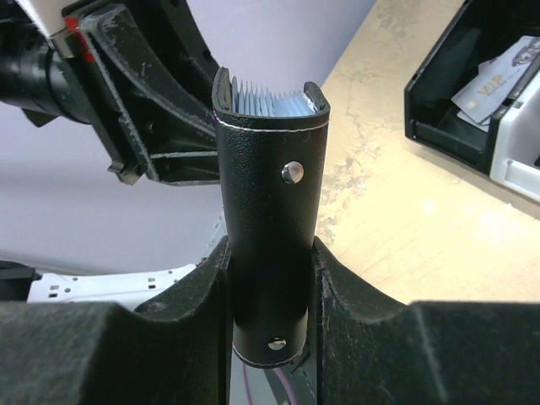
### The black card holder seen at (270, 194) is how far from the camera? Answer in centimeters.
Depth: 9.4 centimeters.

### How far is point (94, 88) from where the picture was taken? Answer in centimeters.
17.0 centimeters from the camera.

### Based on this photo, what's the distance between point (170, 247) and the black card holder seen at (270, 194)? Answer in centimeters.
My estimate is 70.9 centimeters.

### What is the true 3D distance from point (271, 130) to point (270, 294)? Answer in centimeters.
Around 5.7 centimeters, point to point.

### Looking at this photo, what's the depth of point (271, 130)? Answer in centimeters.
Somewhere near 8.5 centimeters.

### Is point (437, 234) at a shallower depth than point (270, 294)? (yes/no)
No

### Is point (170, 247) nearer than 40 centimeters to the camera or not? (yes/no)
No

